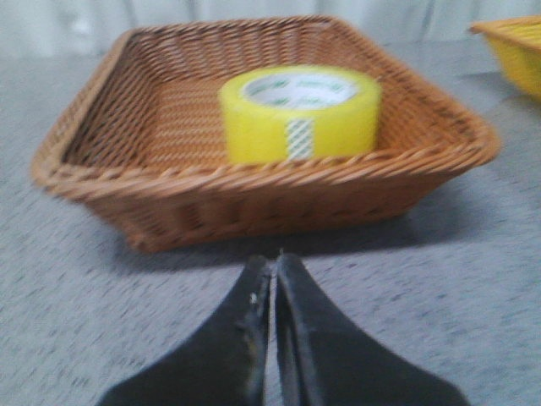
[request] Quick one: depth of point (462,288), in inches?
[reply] 8.7 inches.
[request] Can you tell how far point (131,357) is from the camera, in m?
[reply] Around 0.190 metres.
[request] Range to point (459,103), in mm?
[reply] I'd estimate 259 millimetres.
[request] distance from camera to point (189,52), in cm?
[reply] It's about 46.2 centimetres away.
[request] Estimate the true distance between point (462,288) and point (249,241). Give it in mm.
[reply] approx 120 millimetres
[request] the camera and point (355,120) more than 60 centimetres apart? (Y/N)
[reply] N.
